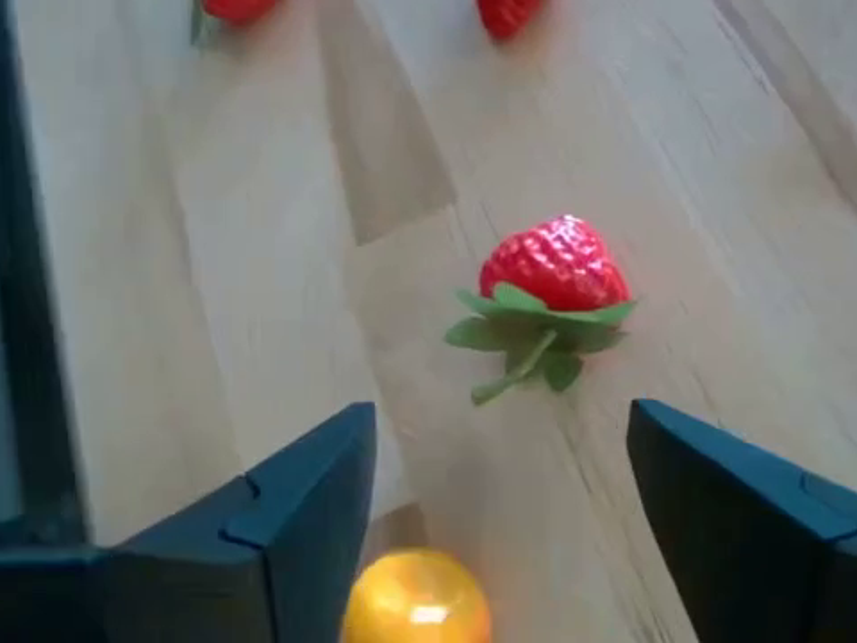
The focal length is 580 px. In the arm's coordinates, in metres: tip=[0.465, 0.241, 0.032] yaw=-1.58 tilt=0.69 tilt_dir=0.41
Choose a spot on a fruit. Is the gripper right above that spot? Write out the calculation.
Fruit: pixel (416, 601)
Spot straight below the gripper: (542, 429)
Offset right in the picture ≈ -0.023 m
Offset up in the picture ≈ -0.034 m
Picture right, in the arm's axes = (cos(yaw), sin(yaw)) = (cos(-1.58), sin(-1.58)) = (-0.009, -1.000)
Picture up, in the arm's axes = (-sin(yaw), cos(yaw)) = (1.000, -0.009)
Move = offset right × picture right + offset up × picture up = -0.023 × (-0.009, -1.000) + (-0.034) × (1.000, -0.009) = (-0.034, 0.023) m
Target = tip + move = (0.465, 0.241) + (-0.034, 0.023) = (0.431, 0.264) m
Length of the move = √((-0.034)² + 0.023²) = 0.041 m
Lined up (within 0.02 m)? 0.041 ≥ 0.02, so no
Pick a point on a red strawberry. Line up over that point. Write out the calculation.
Red strawberry: pixel (554, 283)
Spot straight below the gripper: (542, 429)
Offset right in the picture ≈ 0.008 m
Offset up in the picture ≈ 0.028 m
Picture right, in the arm's axes = (cos(yaw), sin(yaw)) = (cos(-1.58), sin(-1.58)) = (-0.009, -1.000)
Picture up, in the arm's axes = (-sin(yaw), cos(yaw)) = (1.000, -0.009)
Move = offset right × picture right + offset up × picture up = 0.008 × (-0.009, -1.000) + 0.028 × (1.000, -0.009) = (0.028, -0.008) m
Target = tip + move = (0.465, 0.241) + (0.028, -0.008) = (0.493, 0.233) m
Length of the move = √(0.028² + (-0.008)²) = 0.029 m
Lined up before the move (within 0.02 m)? 0.029 ≥ 0.02, so no
